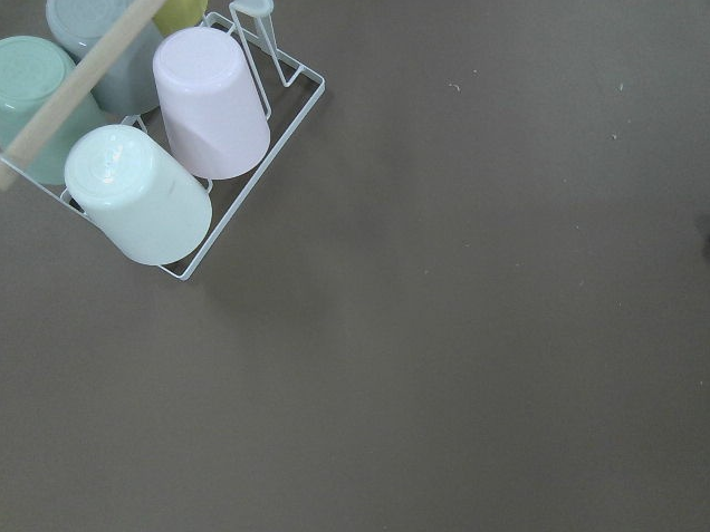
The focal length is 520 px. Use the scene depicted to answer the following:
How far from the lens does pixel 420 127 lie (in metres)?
0.499

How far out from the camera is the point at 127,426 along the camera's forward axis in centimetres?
43.3

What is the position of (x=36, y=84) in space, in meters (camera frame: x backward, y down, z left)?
(-0.320, -0.112, 0.197)

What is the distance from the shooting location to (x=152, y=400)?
43.8 centimetres

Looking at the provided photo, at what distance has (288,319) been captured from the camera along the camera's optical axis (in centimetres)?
45.7

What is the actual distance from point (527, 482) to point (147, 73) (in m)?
0.441

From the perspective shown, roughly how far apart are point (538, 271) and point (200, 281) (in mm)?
305

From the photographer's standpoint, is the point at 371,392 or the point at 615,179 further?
the point at 615,179

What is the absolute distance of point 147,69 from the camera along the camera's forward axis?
1.222 ft

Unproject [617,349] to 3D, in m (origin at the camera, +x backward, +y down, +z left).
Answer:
(-0.463, 0.075, -0.235)

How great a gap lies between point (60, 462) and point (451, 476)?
324 millimetres

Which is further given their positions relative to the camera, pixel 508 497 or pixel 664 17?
pixel 664 17

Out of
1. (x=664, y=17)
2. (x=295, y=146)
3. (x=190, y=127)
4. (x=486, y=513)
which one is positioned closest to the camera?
(x=190, y=127)

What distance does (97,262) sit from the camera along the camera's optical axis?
1.509 feet

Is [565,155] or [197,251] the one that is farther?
[565,155]

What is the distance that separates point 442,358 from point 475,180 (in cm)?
17.0

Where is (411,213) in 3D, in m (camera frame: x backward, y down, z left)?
(-0.481, -0.049, -0.052)

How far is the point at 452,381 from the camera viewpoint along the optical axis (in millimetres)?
451

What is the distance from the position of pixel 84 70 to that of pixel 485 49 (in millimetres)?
372

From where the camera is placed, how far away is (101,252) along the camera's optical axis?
0.462 meters

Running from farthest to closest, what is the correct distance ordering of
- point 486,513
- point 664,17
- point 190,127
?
1. point 664,17
2. point 486,513
3. point 190,127

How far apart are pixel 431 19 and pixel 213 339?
1.238 ft

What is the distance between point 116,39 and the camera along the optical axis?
0.317 m
